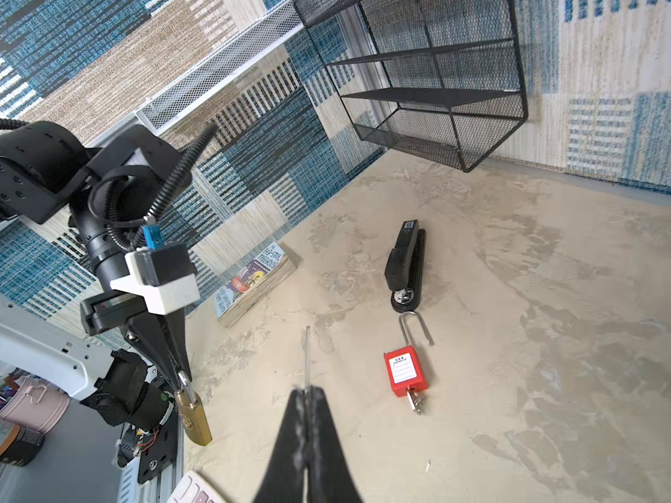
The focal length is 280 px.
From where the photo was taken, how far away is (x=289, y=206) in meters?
0.793

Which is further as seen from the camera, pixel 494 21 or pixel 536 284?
pixel 494 21

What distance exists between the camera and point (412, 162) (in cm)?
68.6

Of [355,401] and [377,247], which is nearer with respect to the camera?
[355,401]

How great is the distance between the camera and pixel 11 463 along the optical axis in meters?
0.568

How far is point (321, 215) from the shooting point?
2.368 feet

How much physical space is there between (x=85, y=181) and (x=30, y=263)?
57.7 cm

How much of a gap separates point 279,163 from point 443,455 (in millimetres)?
650

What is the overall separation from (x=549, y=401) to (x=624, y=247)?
19.8 cm

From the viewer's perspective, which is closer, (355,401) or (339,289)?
(355,401)

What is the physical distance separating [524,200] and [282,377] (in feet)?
1.494

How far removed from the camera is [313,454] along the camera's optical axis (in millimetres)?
68

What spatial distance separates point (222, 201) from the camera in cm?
70.9

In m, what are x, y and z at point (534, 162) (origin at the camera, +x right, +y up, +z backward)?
(0.337, 0.144, -0.525)

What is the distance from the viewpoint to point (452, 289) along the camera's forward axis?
42.1 centimetres

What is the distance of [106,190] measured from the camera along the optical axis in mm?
231

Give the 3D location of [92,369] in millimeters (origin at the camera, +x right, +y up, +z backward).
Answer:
(-375, -170, -400)

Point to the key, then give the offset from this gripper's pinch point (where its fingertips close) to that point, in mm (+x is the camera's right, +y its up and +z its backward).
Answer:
(307, 354), offset (-37, -106, -362)
